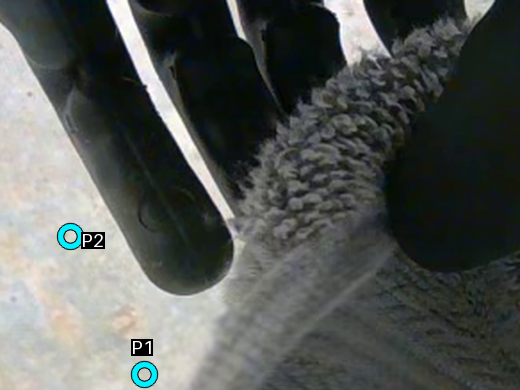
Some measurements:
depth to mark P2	784 mm
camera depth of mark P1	761 mm
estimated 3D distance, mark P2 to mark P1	168 mm
